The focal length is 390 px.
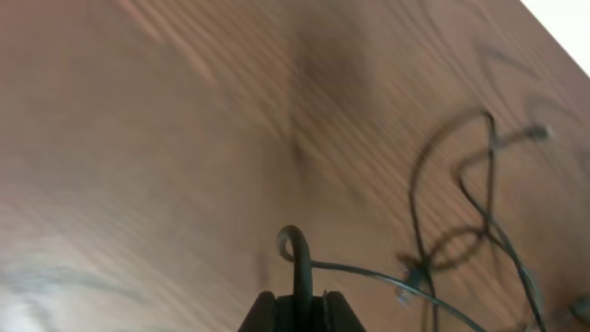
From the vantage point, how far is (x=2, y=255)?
290 mm

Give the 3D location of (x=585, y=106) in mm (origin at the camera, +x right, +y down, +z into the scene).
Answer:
(390, -80, 507)

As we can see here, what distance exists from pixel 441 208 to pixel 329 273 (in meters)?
0.147

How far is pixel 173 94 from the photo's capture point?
0.342 metres

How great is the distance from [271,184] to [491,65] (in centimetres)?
30.9

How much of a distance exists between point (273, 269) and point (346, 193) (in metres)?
0.103

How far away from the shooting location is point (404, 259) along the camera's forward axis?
39.6cm

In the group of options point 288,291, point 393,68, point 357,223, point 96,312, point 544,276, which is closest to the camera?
point 96,312

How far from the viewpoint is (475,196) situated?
1.423 ft

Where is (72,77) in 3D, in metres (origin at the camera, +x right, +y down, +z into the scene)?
(-0.182, -0.072, 0.319)

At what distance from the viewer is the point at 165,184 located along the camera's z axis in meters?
0.332

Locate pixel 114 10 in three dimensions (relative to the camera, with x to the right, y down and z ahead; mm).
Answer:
(-155, -133, 335)

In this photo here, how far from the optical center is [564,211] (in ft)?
1.561

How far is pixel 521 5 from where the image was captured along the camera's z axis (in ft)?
1.601

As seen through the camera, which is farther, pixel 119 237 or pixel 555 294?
pixel 555 294

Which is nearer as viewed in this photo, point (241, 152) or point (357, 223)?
point (241, 152)

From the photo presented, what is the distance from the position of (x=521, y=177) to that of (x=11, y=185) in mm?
519

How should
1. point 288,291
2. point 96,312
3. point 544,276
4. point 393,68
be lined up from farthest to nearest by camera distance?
1. point 544,276
2. point 393,68
3. point 288,291
4. point 96,312

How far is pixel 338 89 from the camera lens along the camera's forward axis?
393 millimetres

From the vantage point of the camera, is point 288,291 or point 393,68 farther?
point 393,68

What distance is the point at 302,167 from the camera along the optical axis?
0.372m

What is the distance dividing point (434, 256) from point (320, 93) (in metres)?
0.212

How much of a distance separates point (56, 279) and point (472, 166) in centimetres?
42.2
